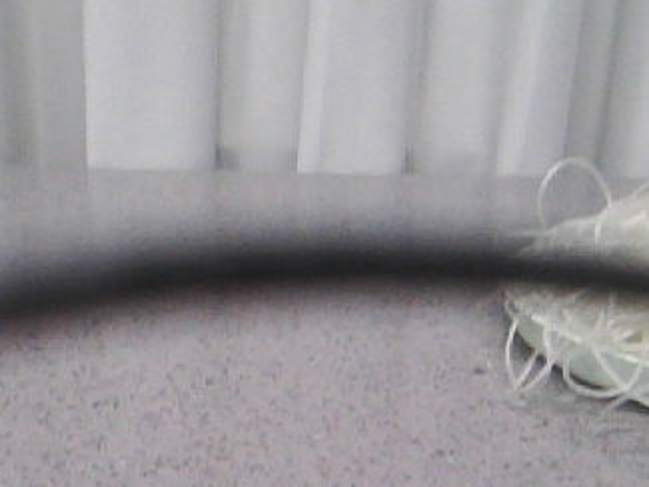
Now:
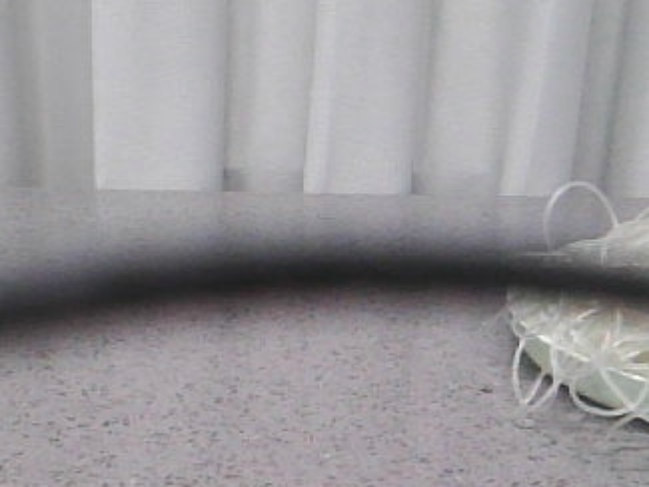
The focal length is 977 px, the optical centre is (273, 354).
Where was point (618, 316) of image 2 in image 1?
[611, 296]
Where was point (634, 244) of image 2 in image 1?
[628, 222]
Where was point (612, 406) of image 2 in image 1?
[604, 386]
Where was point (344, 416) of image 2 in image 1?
[336, 397]
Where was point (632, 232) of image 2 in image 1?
[626, 210]
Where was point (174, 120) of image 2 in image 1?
[166, 98]
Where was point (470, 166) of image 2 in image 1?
[465, 145]
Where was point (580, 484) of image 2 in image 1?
[572, 465]
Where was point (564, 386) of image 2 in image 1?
[557, 367]
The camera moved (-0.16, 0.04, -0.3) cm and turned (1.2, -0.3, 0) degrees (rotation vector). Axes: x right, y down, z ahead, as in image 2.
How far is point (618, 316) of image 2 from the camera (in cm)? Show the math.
In image 1: (611, 296)
Lens distortion: small
Corrected for the turn = (611, 296) rotated by (-1.2, 0.3, 0) degrees = (616, 316)
Disparity in x = 616 - 618 = -2 px, too small to triangulate
Estimated depth ≈ 37.6 cm
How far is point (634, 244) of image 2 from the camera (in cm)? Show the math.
In image 1: (628, 222)
Lens distortion: small
Corrected for the turn = (628, 222) rotated by (-1.2, 0.3, 0) degrees = (633, 243)
Disparity in x = 633 - 634 = -1 px, too small to triangulate
Estimated depth ≈ 40.1 cm
